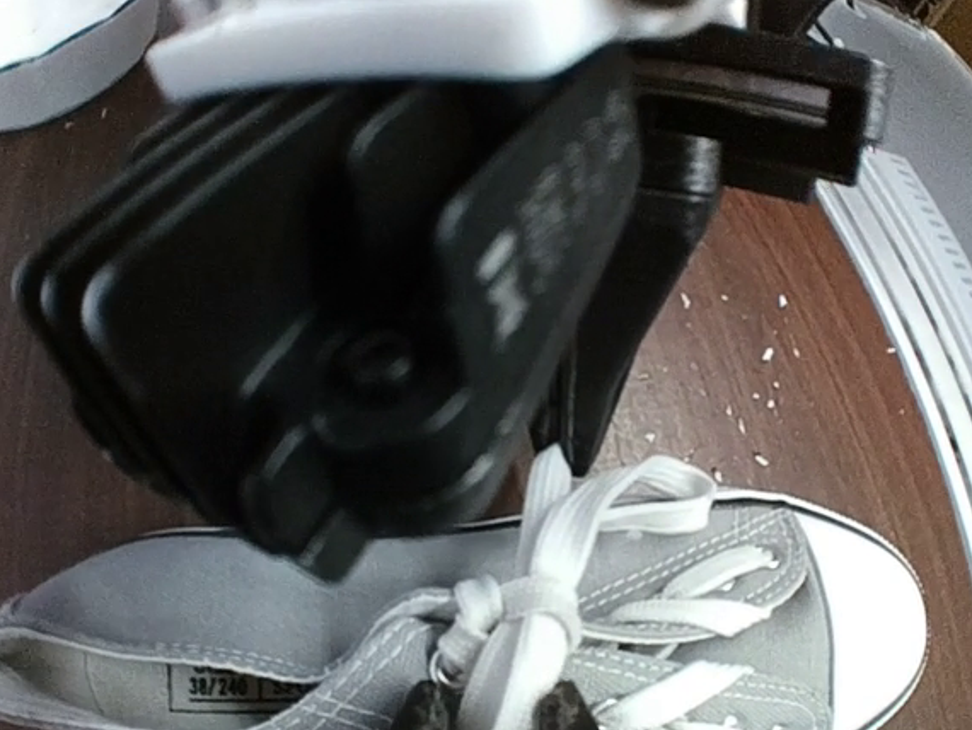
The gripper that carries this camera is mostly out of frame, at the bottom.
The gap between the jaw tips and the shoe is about 0.062 m.
